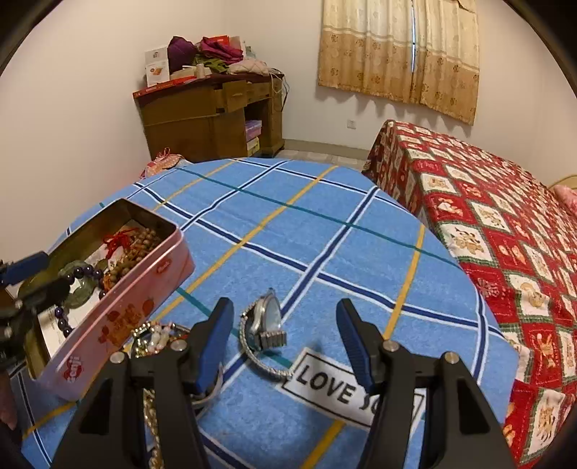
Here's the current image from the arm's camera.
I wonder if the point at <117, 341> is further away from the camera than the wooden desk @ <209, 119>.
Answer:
No.
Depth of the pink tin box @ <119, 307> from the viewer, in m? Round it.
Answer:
Roughly 0.13 m.
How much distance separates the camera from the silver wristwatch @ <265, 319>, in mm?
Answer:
Roughly 132 mm.
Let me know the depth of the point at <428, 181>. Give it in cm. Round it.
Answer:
Roughly 37 cm.
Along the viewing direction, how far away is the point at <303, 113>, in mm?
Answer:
Roughly 1813 mm.
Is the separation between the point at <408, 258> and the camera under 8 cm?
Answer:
No.
